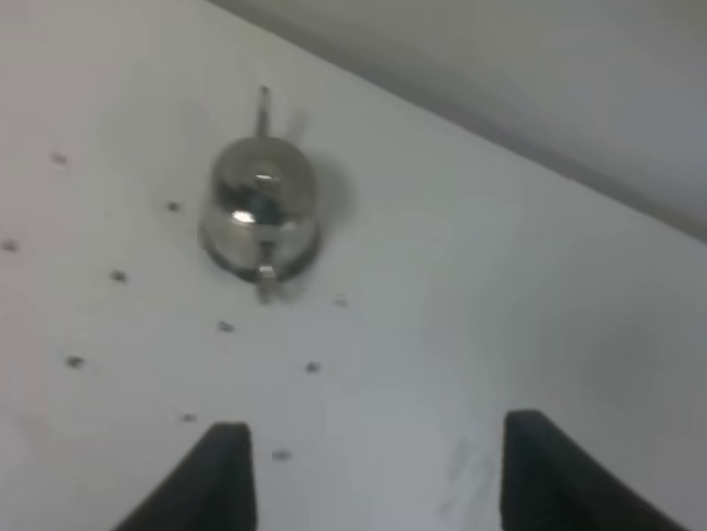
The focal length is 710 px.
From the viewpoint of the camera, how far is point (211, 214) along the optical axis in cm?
48.7

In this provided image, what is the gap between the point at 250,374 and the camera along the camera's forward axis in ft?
1.725

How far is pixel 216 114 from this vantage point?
0.600 meters

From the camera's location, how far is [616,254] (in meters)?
0.619

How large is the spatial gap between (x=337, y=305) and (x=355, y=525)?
16.2cm

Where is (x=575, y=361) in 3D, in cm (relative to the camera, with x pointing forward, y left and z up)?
(57.4, -17.8, -7.7)

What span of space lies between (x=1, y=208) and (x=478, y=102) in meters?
0.416

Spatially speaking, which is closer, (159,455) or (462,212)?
(159,455)

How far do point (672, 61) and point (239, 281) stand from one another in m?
0.367

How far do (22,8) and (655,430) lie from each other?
2.032ft

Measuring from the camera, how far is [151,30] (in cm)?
61.7

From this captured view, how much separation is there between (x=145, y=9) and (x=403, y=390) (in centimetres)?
39.4

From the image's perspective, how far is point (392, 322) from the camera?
1.836 ft

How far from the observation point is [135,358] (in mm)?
515

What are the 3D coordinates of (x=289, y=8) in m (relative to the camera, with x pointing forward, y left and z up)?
(0.674, 0.060, 0.241)

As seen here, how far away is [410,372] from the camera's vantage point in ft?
1.793

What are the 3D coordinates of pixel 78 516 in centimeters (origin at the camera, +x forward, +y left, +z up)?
(47.0, 18.0, -16.5)

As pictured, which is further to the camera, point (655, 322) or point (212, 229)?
point (655, 322)

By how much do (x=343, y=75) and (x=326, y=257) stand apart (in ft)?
0.586

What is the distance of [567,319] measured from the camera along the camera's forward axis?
58.7 cm
